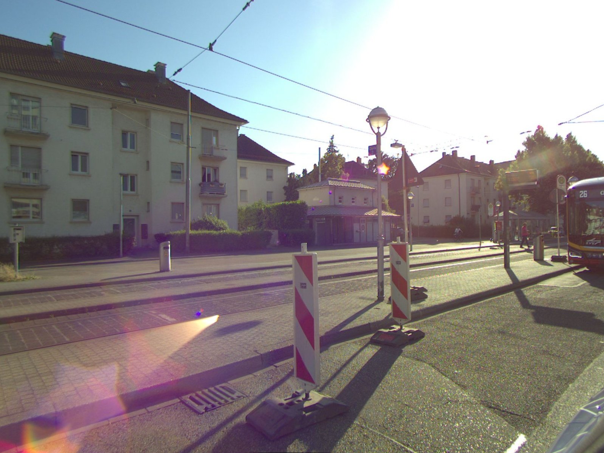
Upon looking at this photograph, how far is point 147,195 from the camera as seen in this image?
2649 cm

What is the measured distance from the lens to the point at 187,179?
77.0ft

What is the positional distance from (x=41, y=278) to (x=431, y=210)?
204ft

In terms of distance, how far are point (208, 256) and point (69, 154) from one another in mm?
11055

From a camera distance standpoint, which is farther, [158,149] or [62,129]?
[158,149]

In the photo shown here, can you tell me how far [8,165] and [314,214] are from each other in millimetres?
22239

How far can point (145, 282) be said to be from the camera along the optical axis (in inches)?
448

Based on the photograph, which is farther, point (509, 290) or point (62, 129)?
point (62, 129)

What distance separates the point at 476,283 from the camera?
9.24 metres

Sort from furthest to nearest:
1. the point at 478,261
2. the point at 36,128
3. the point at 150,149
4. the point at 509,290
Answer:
the point at 150,149, the point at 36,128, the point at 478,261, the point at 509,290

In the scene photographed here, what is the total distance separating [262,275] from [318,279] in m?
2.46

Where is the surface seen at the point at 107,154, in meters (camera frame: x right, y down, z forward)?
(-12.85, -4.57, 24.30)

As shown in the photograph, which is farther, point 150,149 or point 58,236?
point 150,149

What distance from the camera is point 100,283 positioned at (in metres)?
10.9

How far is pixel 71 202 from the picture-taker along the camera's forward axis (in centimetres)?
2297

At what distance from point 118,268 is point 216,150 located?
16.8 meters

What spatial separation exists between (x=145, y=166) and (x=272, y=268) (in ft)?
53.8

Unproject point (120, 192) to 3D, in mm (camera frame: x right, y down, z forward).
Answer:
(-10252, -1850, 20902)

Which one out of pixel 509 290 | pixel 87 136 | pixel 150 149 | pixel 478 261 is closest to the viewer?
pixel 509 290

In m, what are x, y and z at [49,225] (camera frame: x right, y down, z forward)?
(-15.19, -0.06, 22.09)

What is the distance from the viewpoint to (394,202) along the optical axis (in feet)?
264

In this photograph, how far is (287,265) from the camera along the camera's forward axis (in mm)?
15777

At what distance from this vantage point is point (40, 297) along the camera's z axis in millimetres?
8802
